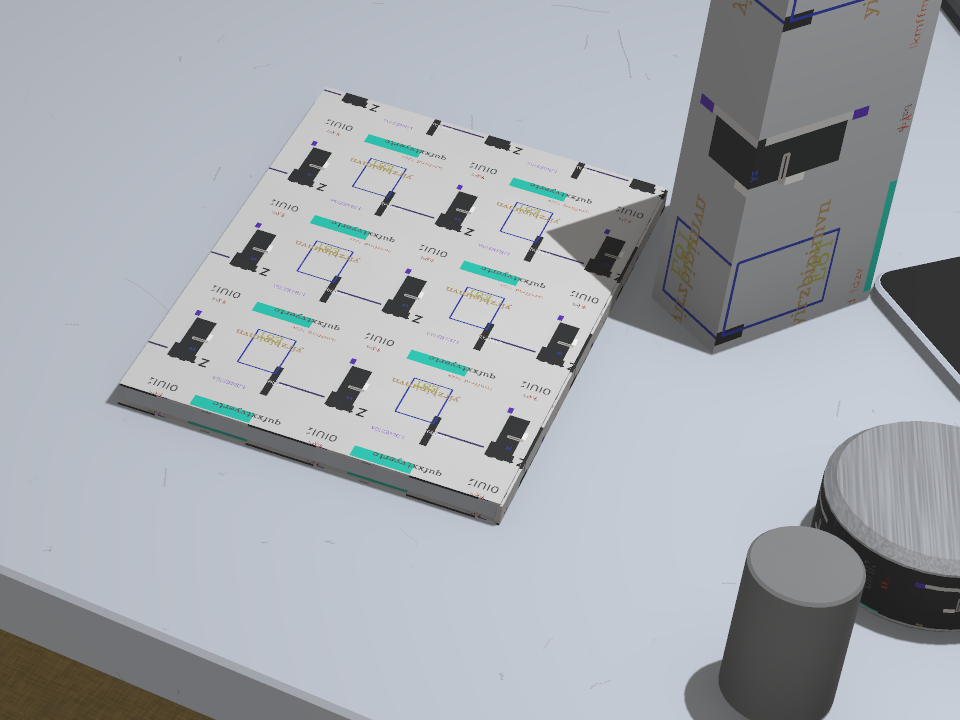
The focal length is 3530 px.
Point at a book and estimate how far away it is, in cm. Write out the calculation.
Position in the image: (400, 304)
Opposite edges: (219, 241), (585, 357)
Apparent size = sqrt((585 - 219)^2 + (357 - 241)^2) = 384 px
Real size ≈ 15.2 cm
Distance from the camera = focal length * real size / apparent size = 3530 * 15.2 / 384 = 139.7 cm
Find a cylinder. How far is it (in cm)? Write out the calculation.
Position in the image: (791, 624)
Opposite edges: (733, 612), (849, 639)
Apparent size = sqrt((849 - 733)^2 + (639 - 612)^2) = 119 px
Real size ≈ 4.1 cm
Distance from the camera = focal length * real size / apparent size = 3530 * 4.1 / 119 = 121.6 cm
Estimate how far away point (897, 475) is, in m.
1.285
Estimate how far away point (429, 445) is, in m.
1.304
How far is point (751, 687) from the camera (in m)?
1.216
